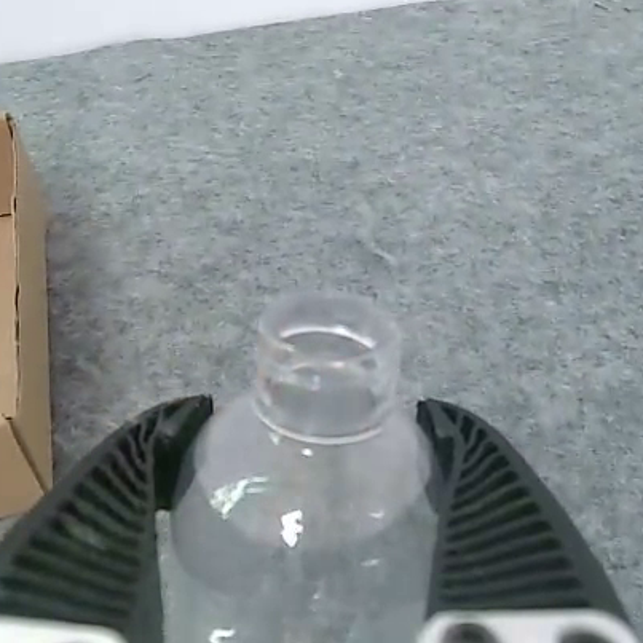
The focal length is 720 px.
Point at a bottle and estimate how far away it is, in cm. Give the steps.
Position in the image: (302, 520)
Endpoints: (182, 471), (431, 471)
Size in pixels = 431 - 182 = 249 px
Physical size ~ 3.9 cm
Depth = focal length * physical size / size in pixels = 720 * 3.9 / 249 = 11.3 cm
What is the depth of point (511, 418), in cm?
28.1
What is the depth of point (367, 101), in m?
0.43
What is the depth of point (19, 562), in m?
0.08
